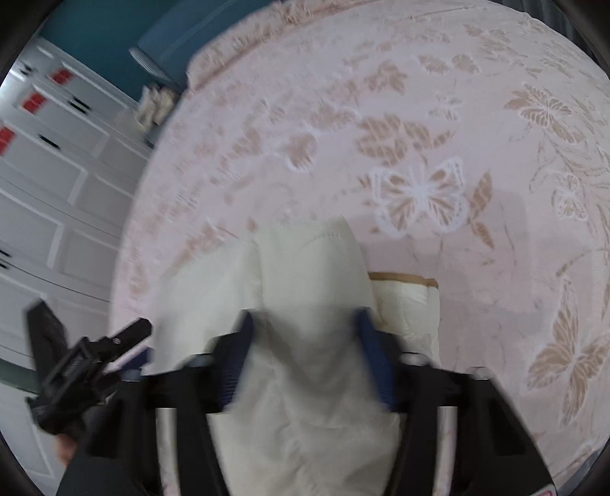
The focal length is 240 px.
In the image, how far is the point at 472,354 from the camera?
15.0 centimetres

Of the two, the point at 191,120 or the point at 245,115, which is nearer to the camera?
the point at 245,115

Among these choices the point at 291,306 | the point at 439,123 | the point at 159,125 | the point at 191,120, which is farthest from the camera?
the point at 159,125

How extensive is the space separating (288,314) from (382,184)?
184mm

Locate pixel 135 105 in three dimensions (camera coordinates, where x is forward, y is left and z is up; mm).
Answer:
(1332, 1492, 1316)

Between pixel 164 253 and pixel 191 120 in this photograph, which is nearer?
pixel 164 253

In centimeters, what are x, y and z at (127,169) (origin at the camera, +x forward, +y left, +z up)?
(125.6, 129.3, 62.9)

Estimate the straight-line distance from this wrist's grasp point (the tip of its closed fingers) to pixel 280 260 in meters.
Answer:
0.052

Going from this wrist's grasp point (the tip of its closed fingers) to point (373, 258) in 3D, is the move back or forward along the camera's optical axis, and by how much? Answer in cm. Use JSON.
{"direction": "forward", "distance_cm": 9.8}

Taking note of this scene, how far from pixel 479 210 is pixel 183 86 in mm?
1851

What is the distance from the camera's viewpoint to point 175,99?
1.233 m

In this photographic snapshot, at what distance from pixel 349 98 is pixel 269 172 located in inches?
7.33

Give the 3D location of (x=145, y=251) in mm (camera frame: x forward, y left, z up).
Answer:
(507, 414, 12)

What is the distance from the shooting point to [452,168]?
210 millimetres

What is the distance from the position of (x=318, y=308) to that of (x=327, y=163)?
225mm

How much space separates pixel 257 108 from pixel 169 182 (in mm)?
326

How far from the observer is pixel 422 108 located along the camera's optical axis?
0.253 m

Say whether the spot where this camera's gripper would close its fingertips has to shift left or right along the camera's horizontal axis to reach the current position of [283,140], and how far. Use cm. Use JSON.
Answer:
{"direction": "left", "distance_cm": 4.0}

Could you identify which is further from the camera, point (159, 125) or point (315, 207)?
point (159, 125)

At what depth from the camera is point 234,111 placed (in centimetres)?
53.0

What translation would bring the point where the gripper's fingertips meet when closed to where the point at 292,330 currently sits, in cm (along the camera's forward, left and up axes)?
(0.9, 0.9, -0.8)

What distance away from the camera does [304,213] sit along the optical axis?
0.952 ft

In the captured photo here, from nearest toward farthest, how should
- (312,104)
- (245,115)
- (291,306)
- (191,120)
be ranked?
(291,306) < (312,104) < (245,115) < (191,120)

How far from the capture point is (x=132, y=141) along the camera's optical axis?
1307 millimetres

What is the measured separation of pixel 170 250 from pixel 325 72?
0.507 meters

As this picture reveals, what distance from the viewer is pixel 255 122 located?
44.5cm

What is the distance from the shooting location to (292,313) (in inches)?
5.60
